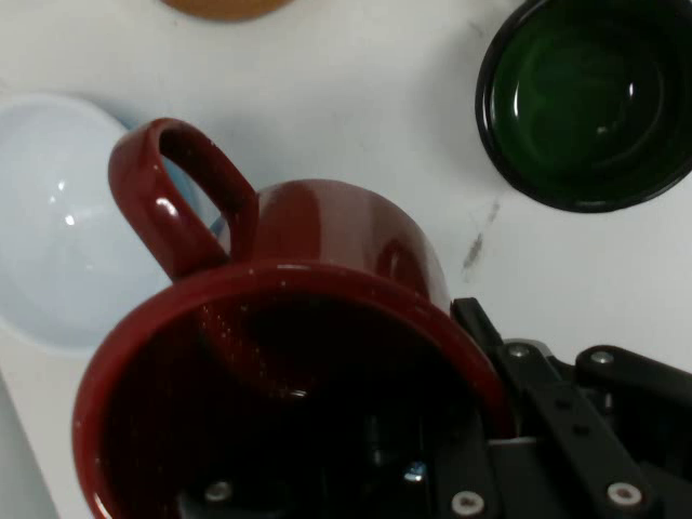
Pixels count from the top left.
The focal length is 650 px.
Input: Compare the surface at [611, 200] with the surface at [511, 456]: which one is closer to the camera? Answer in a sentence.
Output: The nearer to the camera, of the surface at [611, 200] and the surface at [511, 456], is the surface at [511, 456].
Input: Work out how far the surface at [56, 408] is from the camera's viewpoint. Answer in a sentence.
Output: Relative to the camera, the surface at [56, 408] sits at a depth of 47.8 centimetres.
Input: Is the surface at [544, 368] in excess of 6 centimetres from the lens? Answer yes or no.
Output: yes
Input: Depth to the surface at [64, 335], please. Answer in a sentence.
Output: The image puts the surface at [64, 335] at a depth of 39.6 centimetres.
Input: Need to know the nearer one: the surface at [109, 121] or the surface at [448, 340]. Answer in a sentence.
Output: Of the surface at [109, 121] and the surface at [448, 340], the shallower in depth is the surface at [448, 340].
